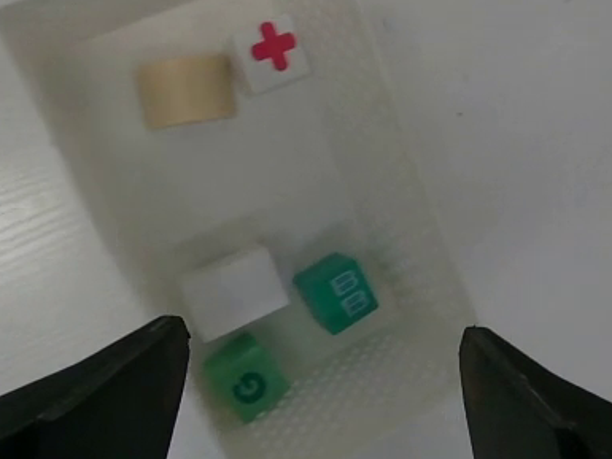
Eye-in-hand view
A gripper sweeps horizontally across the image from the left edge to the right edge. Which does it pass first, the teal cube seen at x=339, y=291 or the round tan cylinder seen at x=186, y=89? -> the round tan cylinder
Moving the round tan cylinder seen at x=186, y=89 the least distance sideways to touch a side border, which border, left or right, would it touch? -> left
